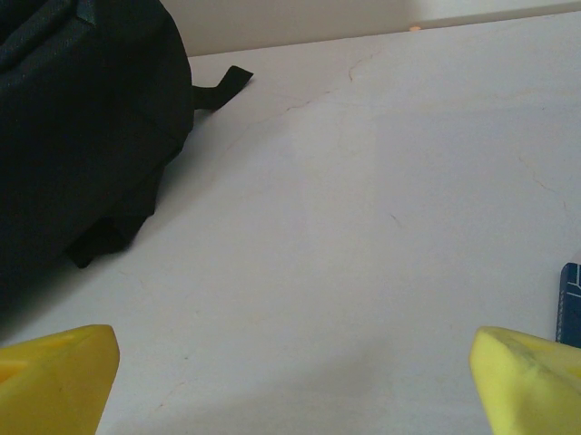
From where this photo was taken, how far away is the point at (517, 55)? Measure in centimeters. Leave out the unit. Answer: 30.1
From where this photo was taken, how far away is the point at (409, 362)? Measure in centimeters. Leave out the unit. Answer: 15.8
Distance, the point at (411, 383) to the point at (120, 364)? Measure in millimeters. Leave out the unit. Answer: 141
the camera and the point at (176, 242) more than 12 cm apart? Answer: Yes.
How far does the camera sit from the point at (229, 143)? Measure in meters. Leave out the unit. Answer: 0.284
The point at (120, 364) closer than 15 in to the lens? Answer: Yes.
